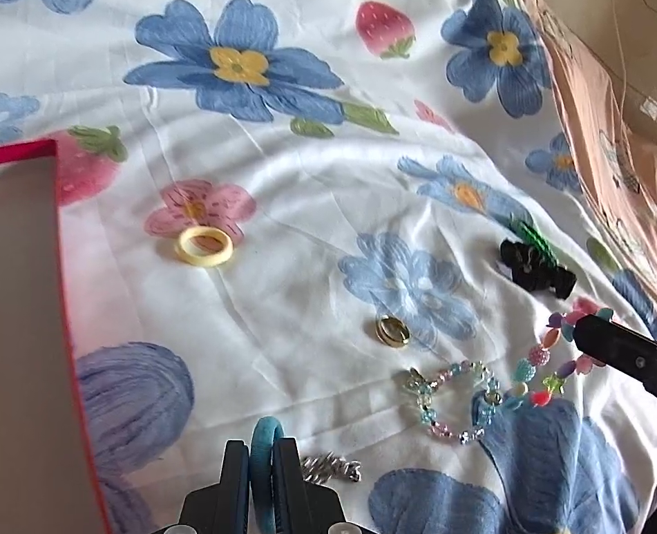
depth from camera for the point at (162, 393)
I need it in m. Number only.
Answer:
0.179
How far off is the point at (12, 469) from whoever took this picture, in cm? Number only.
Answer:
12.0
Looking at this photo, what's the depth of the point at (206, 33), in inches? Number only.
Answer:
19.4
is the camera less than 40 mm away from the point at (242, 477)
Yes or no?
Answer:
No.
